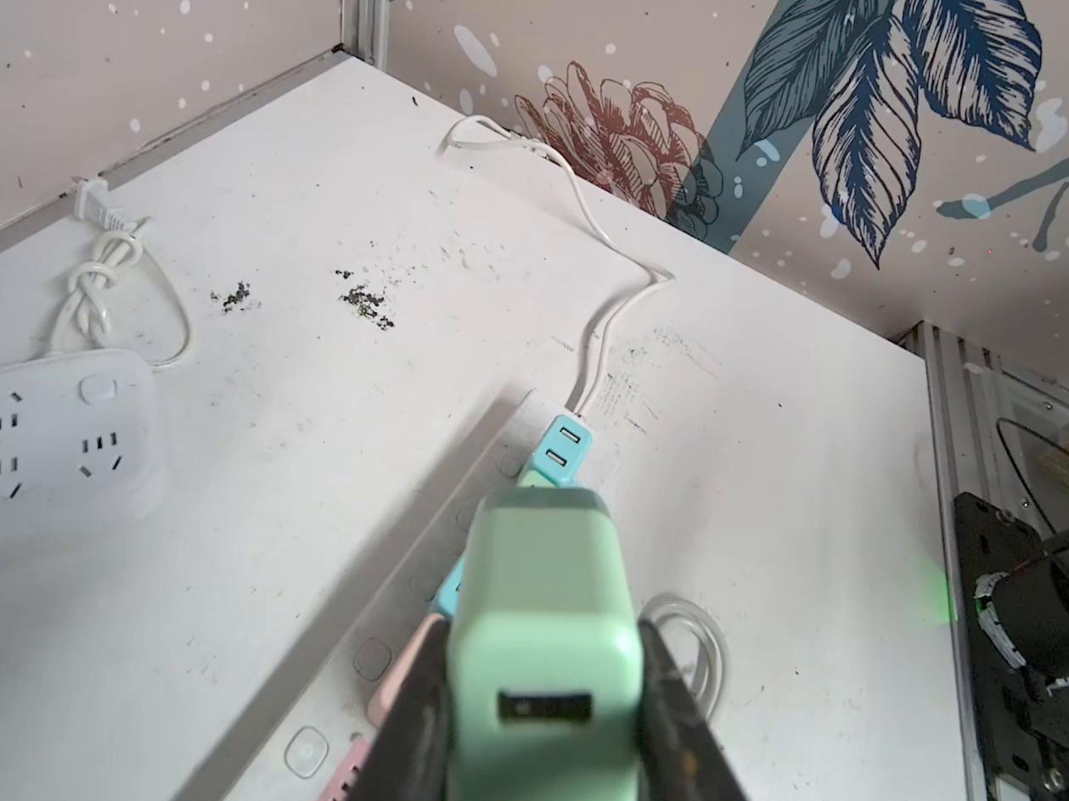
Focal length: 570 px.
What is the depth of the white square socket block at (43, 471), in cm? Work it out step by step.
True span: about 10.2 cm
Edge pixels: (22, 362), (59, 551)
Apparent span = sqrt((59 - 22)^2 + (551 - 362)^2) = 193 px
Distance from the camera = focal length * true span / apparent span = 570 * 10.2 / 193 = 30.1 cm
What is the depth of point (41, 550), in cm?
29.0
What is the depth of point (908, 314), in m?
0.644
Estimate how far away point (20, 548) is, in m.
0.283
